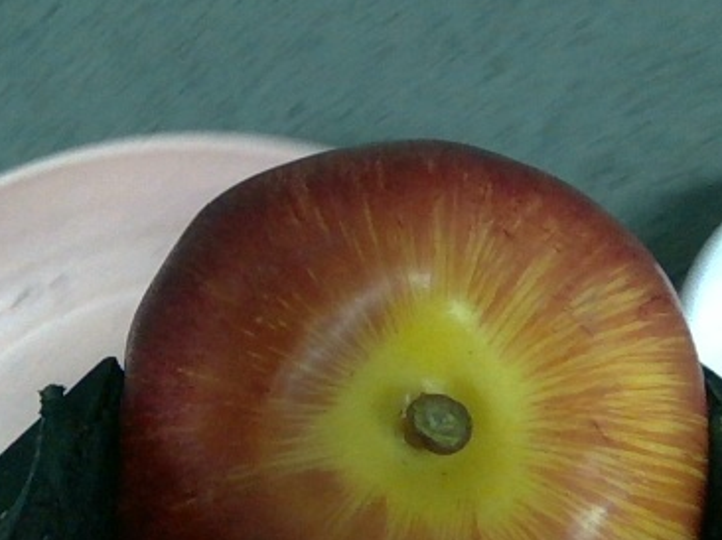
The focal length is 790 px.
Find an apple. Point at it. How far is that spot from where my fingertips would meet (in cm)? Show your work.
Where the fingertips would meet: pixel (402, 392), depth ≈ 10.2 cm
Apple: pixel (413, 408), depth ≈ 8.0 cm
Ahead = object depth − fingertip depth = 8.0 − 10.2 = -2.2 cm
Right of the fingertips ≈ -0.1 cm
Down from the fingertips ≈ -0.2 cm
Straight-line distance = √(ahead² + right² + down²) = √((-2.2)² + (-0.1)² + (-0.2)²) = 2.2 cm
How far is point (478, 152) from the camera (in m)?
0.098
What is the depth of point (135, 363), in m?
0.091
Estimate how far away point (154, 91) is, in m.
0.222
